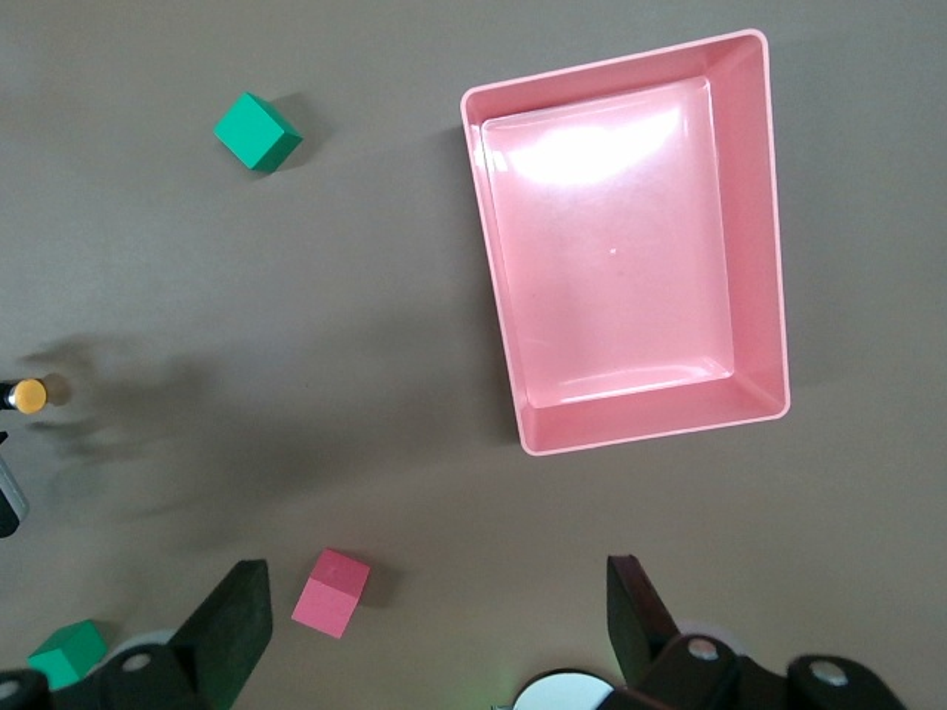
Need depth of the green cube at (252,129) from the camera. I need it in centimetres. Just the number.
51.8

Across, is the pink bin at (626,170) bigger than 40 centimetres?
no

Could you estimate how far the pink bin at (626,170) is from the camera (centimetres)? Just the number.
55.5

